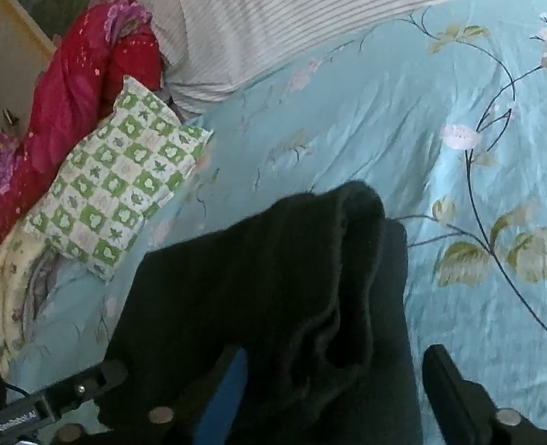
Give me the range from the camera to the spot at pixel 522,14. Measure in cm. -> 21.0 centimetres
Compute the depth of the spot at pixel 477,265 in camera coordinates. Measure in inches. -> 5.5 inches
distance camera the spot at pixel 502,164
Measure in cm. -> 16.3 centimetres
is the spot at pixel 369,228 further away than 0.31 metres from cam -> no
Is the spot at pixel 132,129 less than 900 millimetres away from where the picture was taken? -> yes
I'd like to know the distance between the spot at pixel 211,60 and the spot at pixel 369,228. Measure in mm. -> 494 millimetres
